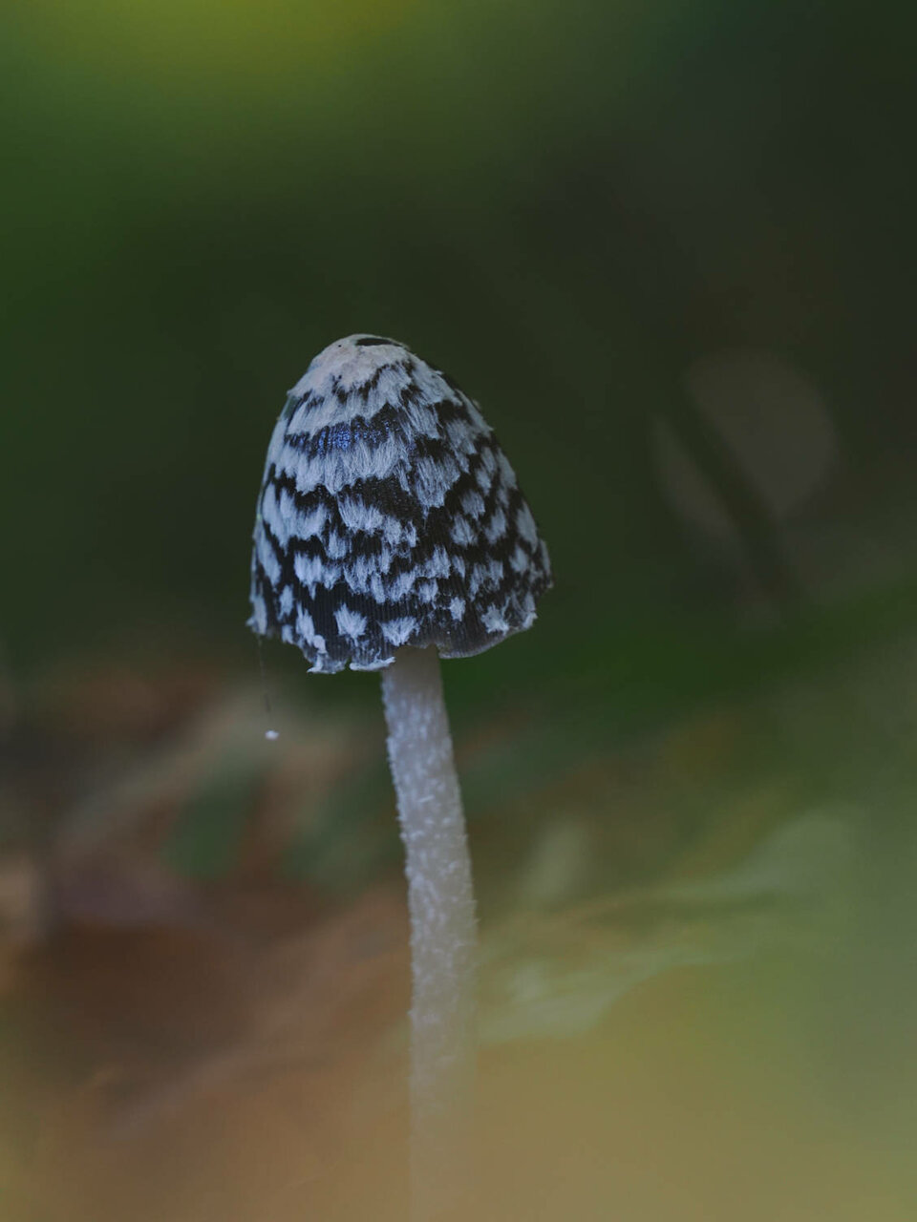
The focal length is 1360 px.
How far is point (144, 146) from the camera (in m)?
0.28
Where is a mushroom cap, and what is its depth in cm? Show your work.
Pixel: (390, 516)
Opposite edges: (341, 340), (424, 645)
Span in the image = √((424 − 341)² + (645 − 340)²) = 316 px
Physical span ≈ 5.2 cm
Depth = focal length × physical span ÷ span in the image = 1360 × 5.2 ÷ 316 = 22.4 cm
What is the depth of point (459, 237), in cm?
29.6
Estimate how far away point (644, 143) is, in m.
0.28
